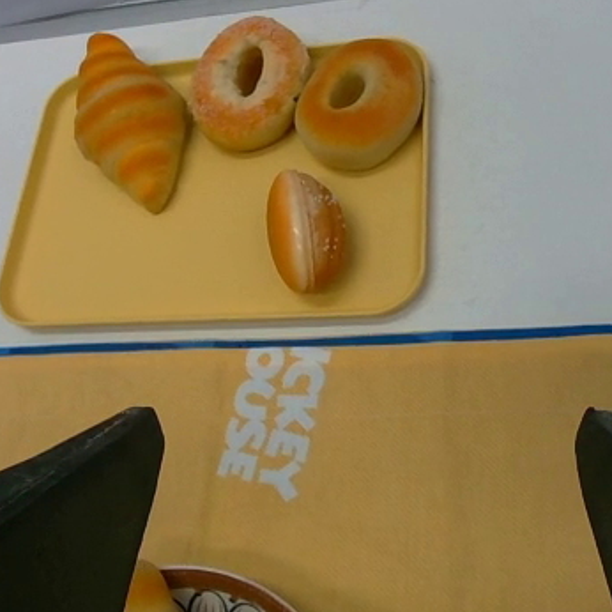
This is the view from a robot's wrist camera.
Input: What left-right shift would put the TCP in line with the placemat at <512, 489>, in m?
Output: 0.081 metres right
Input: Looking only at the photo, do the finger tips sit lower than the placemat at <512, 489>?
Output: no
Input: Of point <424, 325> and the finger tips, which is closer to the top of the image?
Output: point <424, 325>
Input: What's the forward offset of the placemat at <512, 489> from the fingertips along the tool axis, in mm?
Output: 102 millimetres
